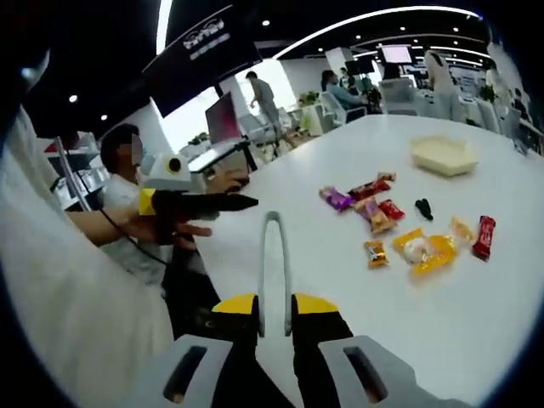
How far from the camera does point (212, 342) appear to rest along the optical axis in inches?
2.00

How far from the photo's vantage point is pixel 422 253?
0.153 m

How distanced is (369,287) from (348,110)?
2389 millimetres

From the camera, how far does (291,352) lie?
14.5 centimetres

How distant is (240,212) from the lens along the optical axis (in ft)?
1.411

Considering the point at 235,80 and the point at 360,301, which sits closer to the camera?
the point at 360,301

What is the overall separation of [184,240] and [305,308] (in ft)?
0.837

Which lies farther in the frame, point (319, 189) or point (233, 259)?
point (319, 189)

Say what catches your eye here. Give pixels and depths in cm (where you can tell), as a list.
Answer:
- yellow bag (425, 249): 15.3 cm
- pale tray (444, 154)
- red bar (483, 237)
- white table (476, 331)
- small orange pack (375, 252): 19.8 cm
- purple pack (336, 198): 31.4 cm

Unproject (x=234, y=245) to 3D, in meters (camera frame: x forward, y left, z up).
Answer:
(0.335, 0.079, -0.065)

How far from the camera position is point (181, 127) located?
3.377m

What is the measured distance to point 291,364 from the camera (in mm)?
134

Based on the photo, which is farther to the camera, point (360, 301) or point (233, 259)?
point (233, 259)

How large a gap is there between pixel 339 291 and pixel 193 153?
8.577ft

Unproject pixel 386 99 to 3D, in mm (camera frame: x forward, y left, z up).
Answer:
(1519, -1309, 1327)

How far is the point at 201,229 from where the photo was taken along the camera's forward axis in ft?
0.898

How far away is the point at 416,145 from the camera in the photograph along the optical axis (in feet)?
1.157

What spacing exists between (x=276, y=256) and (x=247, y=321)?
0.205 meters
